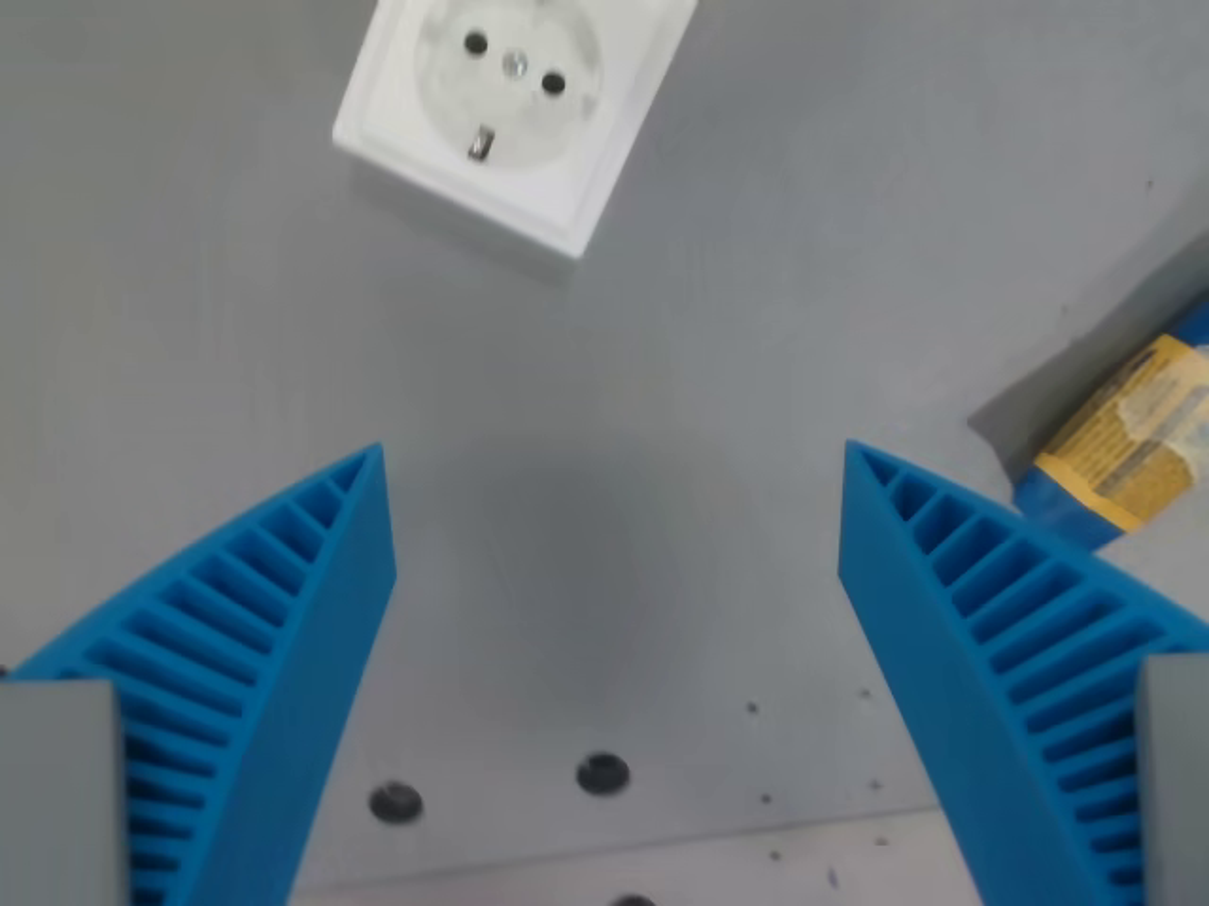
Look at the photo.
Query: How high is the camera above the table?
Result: About 30.3 cm
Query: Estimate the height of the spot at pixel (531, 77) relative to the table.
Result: About 3.1 cm
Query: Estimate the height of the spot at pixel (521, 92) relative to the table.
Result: About 3.1 cm
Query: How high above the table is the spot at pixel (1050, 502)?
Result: About 2.6 cm
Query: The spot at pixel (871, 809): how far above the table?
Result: About 0.0 cm
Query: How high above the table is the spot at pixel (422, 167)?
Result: About 4.7 cm
